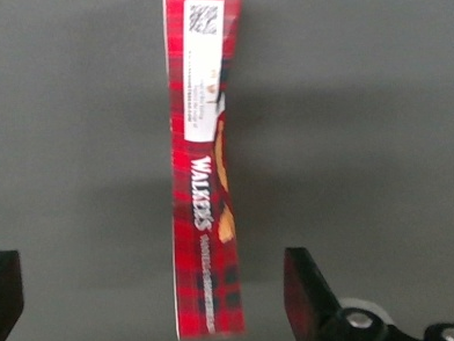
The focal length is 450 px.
Distance from the fingertips to the box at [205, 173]: 92 mm.
